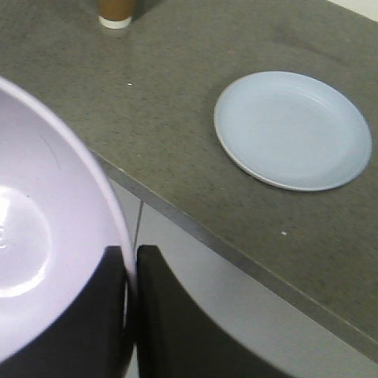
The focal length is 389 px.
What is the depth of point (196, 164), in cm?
56.1
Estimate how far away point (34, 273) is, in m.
0.167
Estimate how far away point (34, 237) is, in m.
0.167
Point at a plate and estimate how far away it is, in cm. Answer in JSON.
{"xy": [291, 131], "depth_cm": 58.9}
